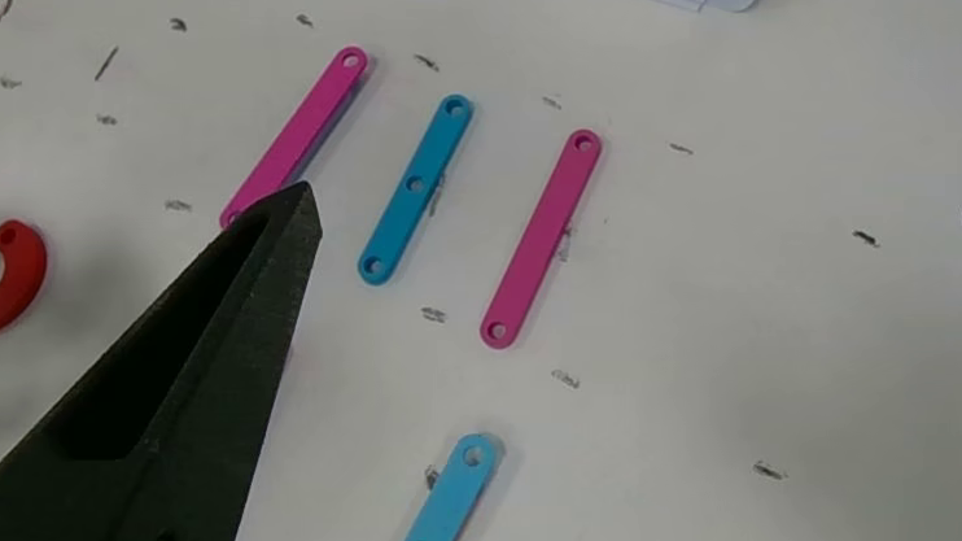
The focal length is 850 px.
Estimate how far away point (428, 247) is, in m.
0.45
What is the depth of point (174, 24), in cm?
53.8
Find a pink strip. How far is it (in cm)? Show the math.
Location: (551, 217)
Opposite edges: (491, 346), (590, 132)
Size in the image = √((590 - 491)² + (346 - 132)²) = 236 px
Actual size ≈ 12.9 cm
Distance from the camera = focal length · actual size / size in the image = 850 · 12.9 / 236 = 46.5 cm
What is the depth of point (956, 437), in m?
0.38
